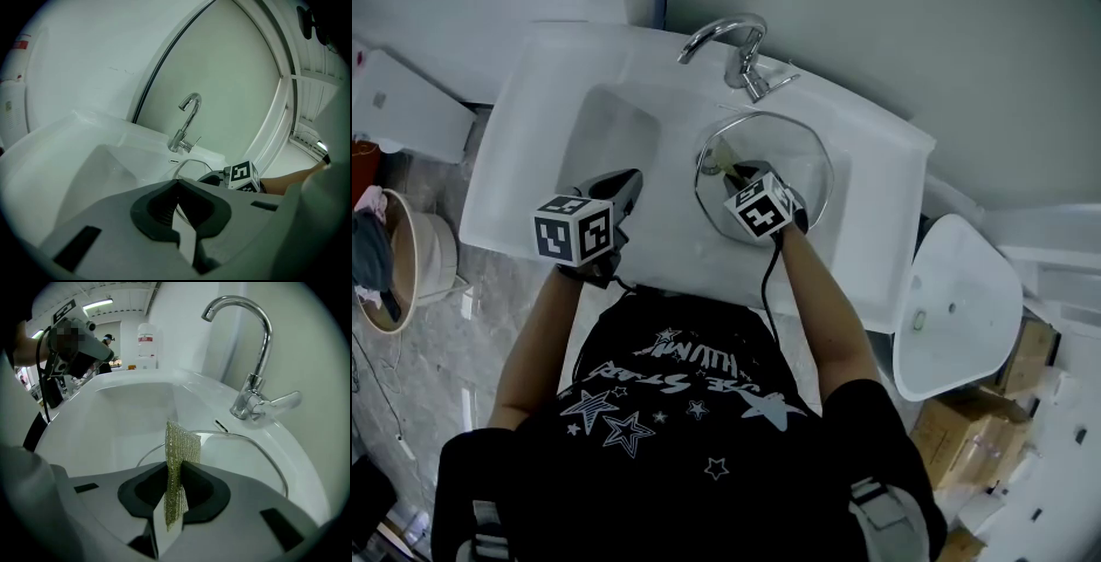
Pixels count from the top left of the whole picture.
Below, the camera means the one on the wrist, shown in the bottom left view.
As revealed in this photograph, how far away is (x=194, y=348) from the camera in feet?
1.090

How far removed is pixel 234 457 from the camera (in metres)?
0.150

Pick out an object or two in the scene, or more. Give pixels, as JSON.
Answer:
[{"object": "gold-green mesh scrub cloth", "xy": [179, 451]}]

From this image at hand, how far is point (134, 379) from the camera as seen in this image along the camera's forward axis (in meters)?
0.331

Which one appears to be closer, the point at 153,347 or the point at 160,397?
the point at 160,397

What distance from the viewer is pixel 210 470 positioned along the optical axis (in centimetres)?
7.6

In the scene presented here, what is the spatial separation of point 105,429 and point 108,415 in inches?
2.29

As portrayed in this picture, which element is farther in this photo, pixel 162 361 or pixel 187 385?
pixel 162 361

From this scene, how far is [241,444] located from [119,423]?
0.380 meters

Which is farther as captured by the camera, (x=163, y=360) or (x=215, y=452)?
(x=163, y=360)

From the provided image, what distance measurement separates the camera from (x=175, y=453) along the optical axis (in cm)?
10.1

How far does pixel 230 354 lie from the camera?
0.304 metres

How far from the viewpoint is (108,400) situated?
0.884 ft

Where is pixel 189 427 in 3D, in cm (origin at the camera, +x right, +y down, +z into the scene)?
(4.8, 2.1, 27.7)

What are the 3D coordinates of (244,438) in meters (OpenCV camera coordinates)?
(0.135, 0.035, 0.134)

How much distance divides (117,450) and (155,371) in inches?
17.69

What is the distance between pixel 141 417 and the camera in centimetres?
32.3

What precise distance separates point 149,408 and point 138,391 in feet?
0.289
